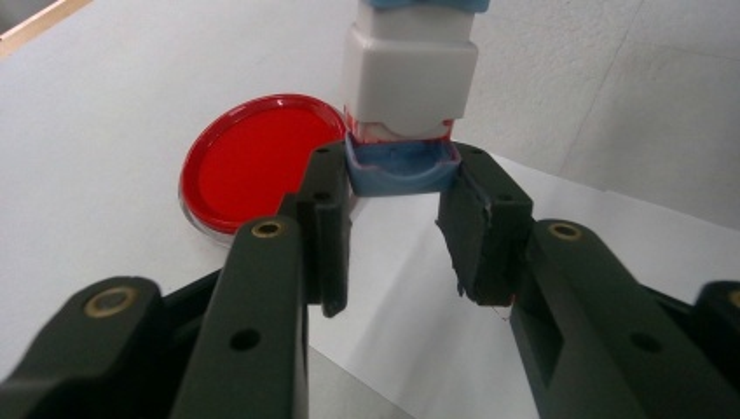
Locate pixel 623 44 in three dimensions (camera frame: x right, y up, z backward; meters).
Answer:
(0.125, 0.082, -0.186)

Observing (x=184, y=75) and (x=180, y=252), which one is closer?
(x=180, y=252)

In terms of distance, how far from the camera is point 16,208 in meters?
0.193

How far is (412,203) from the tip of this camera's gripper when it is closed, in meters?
0.049

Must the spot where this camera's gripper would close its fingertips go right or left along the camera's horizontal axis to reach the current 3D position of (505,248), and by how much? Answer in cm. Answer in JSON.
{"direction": "right", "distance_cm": 2.3}

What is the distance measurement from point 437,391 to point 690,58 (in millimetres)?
187

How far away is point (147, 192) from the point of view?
0.184 metres

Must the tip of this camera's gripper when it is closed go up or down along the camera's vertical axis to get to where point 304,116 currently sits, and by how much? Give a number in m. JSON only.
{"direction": "up", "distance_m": 0.039}

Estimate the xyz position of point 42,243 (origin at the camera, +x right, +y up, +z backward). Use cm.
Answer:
(-15.5, -1.6, -17.7)

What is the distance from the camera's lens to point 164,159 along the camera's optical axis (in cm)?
19.5

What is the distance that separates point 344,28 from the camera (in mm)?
234

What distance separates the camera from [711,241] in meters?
0.127

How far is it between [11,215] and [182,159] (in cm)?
9.1

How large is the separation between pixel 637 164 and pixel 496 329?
8.9 cm

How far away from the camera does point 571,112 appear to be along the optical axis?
0.549ft

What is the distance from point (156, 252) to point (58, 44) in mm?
237

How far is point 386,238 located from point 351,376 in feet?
0.169

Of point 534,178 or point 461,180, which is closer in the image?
point 461,180

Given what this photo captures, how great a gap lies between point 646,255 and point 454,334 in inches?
2.80

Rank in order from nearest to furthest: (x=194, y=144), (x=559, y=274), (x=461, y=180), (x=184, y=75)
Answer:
(x=559, y=274)
(x=461, y=180)
(x=194, y=144)
(x=184, y=75)

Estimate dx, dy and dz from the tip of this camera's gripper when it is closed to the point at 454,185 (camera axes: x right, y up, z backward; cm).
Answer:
(1.6, 0.1, 1.5)

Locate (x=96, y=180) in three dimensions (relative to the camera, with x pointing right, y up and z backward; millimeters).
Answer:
(-142, 15, -195)

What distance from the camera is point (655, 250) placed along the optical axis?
129 millimetres

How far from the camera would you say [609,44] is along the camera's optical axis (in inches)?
7.37

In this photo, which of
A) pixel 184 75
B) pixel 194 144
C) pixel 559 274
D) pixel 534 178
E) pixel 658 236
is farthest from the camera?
pixel 184 75

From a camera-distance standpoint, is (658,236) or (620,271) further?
(658,236)

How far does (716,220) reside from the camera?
131mm
